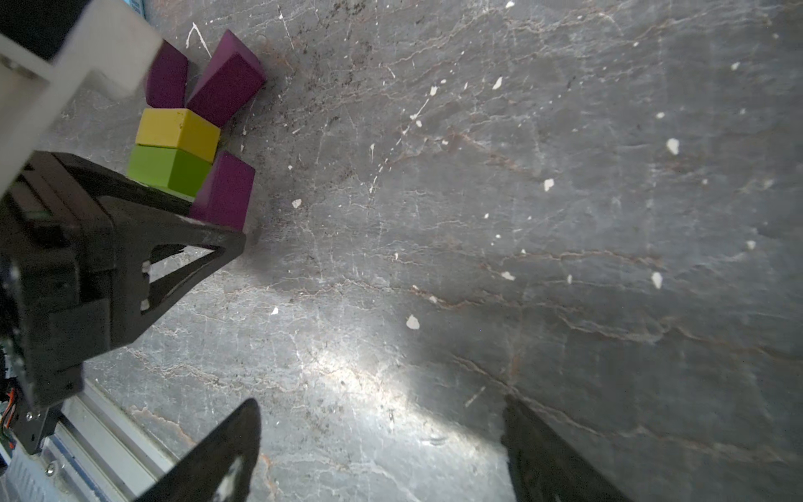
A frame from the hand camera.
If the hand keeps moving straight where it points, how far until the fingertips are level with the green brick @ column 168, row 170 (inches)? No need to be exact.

roughly 6 inches

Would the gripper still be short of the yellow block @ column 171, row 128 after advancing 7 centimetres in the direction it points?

yes

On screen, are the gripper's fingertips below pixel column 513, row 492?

no

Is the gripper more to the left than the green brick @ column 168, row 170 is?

no

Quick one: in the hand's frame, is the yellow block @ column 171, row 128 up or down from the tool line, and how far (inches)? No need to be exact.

up: 3 inches

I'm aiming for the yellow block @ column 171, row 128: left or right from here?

left

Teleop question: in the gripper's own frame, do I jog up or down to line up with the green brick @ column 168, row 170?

up

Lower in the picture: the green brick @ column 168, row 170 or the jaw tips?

the jaw tips

